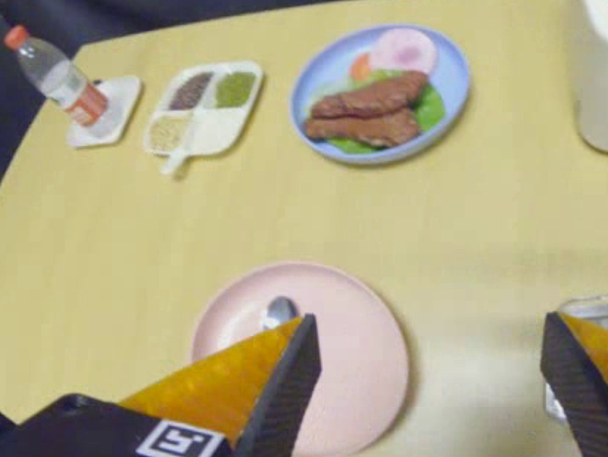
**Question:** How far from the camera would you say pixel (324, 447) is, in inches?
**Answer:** 14.2

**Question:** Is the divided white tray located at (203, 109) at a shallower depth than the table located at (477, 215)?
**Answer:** No.

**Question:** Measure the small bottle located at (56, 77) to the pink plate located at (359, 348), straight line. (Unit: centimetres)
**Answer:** 53.5

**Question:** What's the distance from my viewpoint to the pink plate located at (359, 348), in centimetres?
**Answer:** 39.0

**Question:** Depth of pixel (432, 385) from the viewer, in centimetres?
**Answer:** 35.9

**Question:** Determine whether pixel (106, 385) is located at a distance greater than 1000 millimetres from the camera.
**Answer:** No.

